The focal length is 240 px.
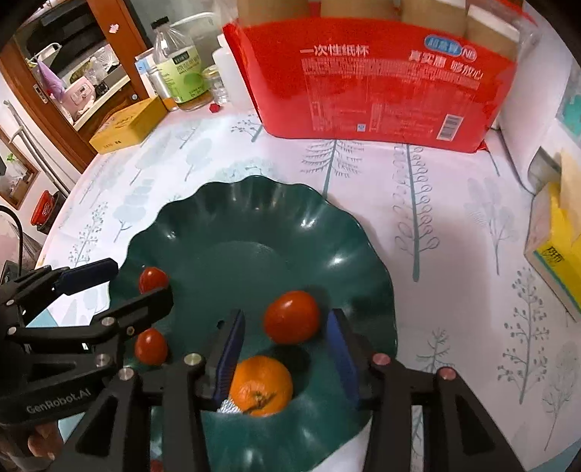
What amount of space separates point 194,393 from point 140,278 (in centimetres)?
14.5

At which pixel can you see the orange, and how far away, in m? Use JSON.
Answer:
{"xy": [261, 385], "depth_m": 0.108}

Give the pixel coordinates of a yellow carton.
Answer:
(559, 251)

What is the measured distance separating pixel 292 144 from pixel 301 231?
0.411 feet

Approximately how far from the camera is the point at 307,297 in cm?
14.0

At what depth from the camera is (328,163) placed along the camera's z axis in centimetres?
23.0

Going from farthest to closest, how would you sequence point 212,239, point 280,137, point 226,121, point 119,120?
point 119,120
point 226,121
point 280,137
point 212,239

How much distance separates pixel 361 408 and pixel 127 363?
0.191m

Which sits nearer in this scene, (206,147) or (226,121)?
(206,147)

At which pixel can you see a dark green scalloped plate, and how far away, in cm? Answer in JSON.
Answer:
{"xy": [246, 204], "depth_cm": 19.6}

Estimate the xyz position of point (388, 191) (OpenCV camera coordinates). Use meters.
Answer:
(0.092, -0.043, 0.203)

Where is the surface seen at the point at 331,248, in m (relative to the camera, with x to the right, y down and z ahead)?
(0.030, 0.009, 0.167)

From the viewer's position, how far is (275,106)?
0.702 feet

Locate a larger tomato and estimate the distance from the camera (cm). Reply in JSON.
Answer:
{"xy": [292, 316], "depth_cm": 13.2}

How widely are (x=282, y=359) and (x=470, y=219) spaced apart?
208 millimetres

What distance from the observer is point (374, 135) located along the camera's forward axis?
229 millimetres

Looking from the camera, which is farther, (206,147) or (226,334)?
(206,147)

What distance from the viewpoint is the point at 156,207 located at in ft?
0.801

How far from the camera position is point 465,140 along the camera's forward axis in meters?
0.198

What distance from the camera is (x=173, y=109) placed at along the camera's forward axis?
0.378 meters

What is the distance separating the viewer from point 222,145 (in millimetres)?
277
